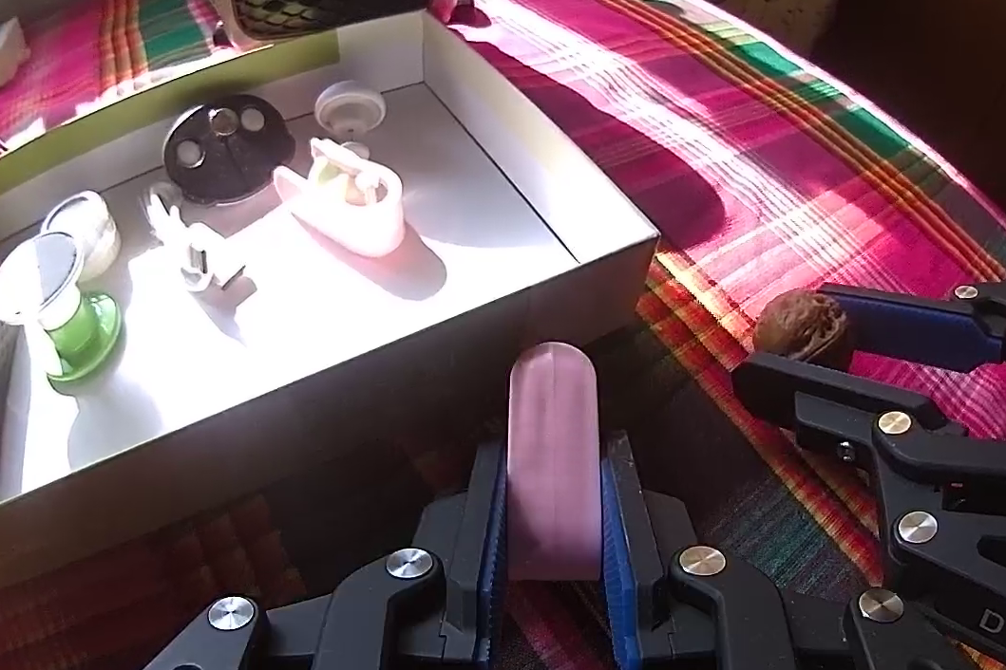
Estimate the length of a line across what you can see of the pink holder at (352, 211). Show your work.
Real span ≈ 2.7 cm
Edges: (321, 235), (367, 159)
Span in the image = √((367 - 321)² + (235 - 159)²) = 89 px
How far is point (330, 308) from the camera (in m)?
0.156
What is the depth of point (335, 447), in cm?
12.5
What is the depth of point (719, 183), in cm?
21.2
